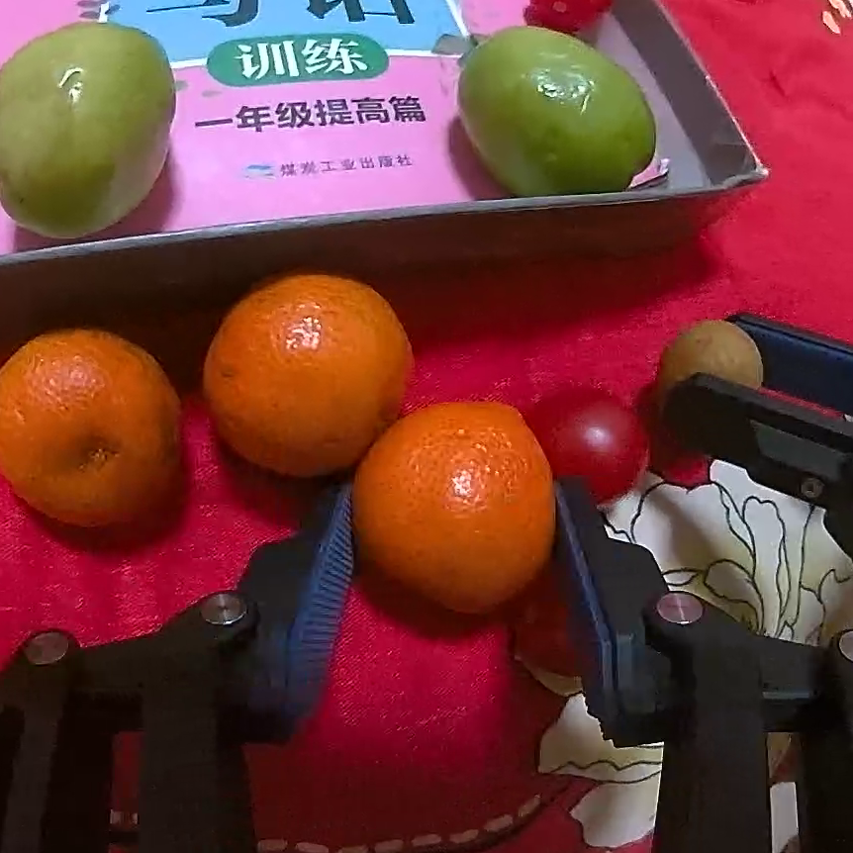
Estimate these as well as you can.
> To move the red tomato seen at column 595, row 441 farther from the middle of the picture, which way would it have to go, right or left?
right
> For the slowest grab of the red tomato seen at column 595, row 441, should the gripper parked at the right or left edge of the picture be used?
left
